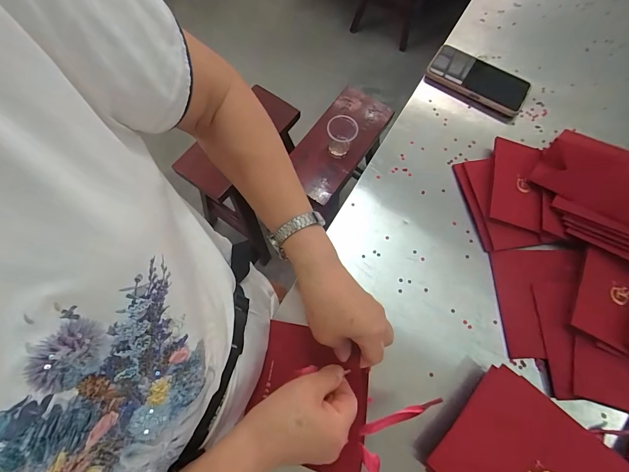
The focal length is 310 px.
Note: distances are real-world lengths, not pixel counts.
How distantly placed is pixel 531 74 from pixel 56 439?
754 millimetres

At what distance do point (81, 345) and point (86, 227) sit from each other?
65 millimetres

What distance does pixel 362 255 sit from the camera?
432mm

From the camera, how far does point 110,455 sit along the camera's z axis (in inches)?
8.04

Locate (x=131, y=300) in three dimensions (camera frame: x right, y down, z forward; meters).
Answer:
(-0.101, 0.036, 0.172)

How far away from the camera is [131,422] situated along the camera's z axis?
209mm

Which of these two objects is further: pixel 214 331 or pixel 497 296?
pixel 497 296

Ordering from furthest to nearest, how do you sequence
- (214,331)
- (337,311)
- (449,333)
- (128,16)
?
(449,333) > (337,311) > (214,331) > (128,16)

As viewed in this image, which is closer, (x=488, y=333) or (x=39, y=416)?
(x=39, y=416)

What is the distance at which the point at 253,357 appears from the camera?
1.119 ft

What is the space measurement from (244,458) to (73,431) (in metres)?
0.133

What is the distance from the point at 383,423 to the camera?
12.68 inches

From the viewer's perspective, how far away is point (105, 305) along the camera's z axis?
0.534 feet

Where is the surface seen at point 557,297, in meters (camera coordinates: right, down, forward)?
(0.320, 0.081, 0.409)

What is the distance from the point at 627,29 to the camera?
0.580m

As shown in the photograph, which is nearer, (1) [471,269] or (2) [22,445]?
(2) [22,445]

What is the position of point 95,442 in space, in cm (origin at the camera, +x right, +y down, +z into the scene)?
(-13.4, 12.6, 19.0)

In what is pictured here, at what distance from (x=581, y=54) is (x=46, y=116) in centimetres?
79.0

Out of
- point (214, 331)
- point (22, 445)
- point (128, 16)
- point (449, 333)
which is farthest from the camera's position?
point (449, 333)

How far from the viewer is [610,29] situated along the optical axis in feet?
1.922

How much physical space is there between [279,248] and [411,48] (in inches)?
69.21

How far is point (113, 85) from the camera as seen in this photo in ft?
0.566

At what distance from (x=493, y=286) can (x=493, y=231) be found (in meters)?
0.077
